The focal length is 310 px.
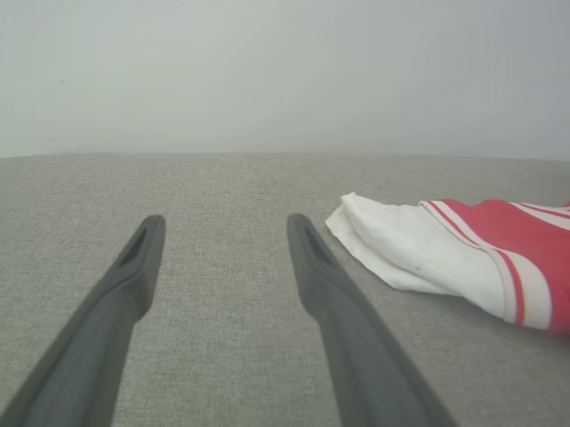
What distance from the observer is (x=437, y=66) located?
53.3 cm

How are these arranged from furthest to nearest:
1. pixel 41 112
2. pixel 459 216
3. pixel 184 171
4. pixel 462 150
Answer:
pixel 462 150 → pixel 41 112 → pixel 184 171 → pixel 459 216

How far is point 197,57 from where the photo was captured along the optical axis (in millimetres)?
475

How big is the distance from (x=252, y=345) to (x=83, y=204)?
0.205 m

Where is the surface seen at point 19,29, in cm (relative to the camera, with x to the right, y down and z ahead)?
(-42.3, -29.6, 41.1)

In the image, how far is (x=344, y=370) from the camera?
0.068 metres

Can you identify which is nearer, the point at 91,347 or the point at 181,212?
the point at 91,347

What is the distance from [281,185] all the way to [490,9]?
460mm

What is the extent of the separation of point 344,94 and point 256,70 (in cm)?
15.8

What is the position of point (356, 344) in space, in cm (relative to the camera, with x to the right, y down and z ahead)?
(1.4, 2.7, 6.7)

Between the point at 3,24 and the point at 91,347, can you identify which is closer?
the point at 91,347

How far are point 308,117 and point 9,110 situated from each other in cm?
55.1

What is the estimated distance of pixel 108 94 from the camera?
0.491 m

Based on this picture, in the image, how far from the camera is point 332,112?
55.9cm

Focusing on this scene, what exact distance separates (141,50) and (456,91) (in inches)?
21.20

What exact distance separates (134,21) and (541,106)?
0.718 meters

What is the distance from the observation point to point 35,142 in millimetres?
526

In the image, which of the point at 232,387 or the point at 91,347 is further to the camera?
the point at 232,387

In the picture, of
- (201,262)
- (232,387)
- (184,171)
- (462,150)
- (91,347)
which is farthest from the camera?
(462,150)

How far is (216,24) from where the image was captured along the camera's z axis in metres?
0.452

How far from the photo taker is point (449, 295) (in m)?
0.217

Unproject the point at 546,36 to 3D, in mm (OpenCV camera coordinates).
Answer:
(419, -284, 524)

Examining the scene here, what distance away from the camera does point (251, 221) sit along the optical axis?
259 mm
